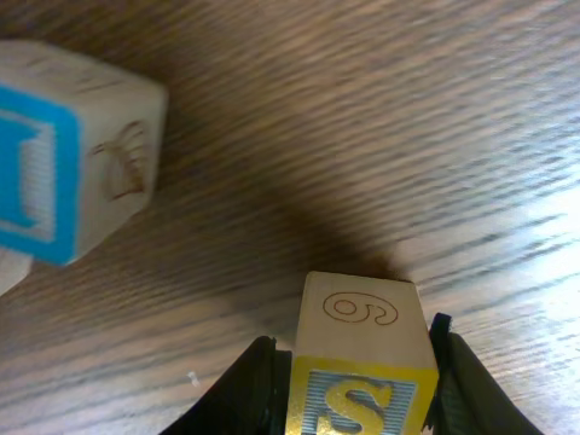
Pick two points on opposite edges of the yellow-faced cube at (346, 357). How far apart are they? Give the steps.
True span ≈ 2.8 cm
Opposite edges: (295, 352), (437, 367)
Apparent span = sqrt((437 - 295)^2 + (367 - 352)^2) = 143 px
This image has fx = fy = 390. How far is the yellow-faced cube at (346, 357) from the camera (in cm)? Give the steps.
Depth = focal length * true span / apparent span = 390 * 2.8 / 143 = 7.6 cm
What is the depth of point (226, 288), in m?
0.112
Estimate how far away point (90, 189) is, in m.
0.069
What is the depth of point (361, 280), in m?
0.103
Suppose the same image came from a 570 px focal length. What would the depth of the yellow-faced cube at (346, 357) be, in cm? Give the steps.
Depth = focal length * true span / apparent span = 570 * 2.8 / 143 = 11.2 cm
